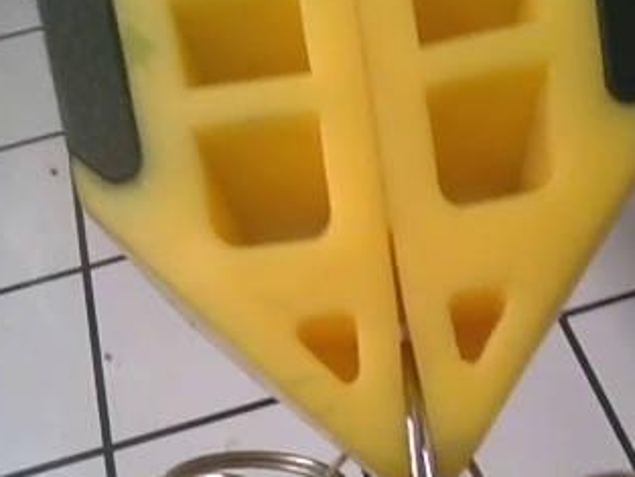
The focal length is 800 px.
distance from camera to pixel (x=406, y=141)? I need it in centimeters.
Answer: Approximately 6.7 centimetres
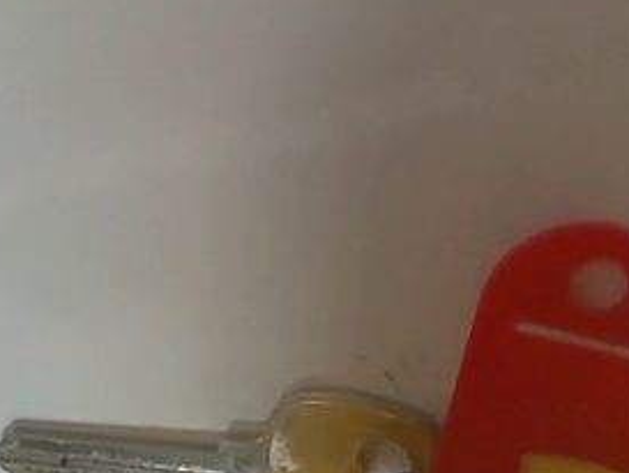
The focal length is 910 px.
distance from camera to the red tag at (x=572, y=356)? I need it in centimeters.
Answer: Approximately 9.1 centimetres
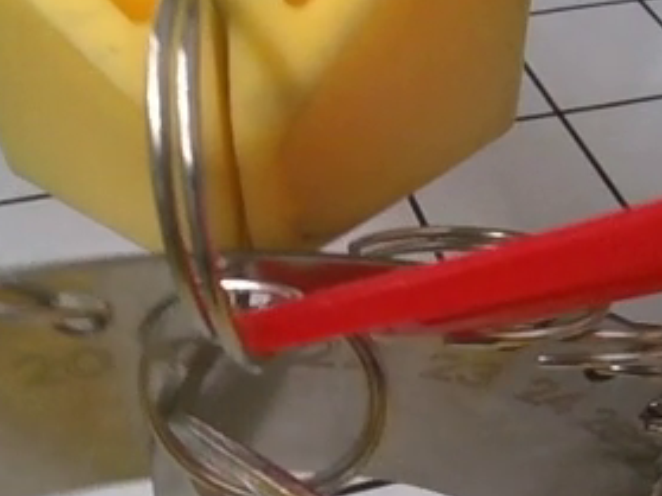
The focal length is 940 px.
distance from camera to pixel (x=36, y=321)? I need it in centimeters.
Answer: Approximately 8.6 centimetres
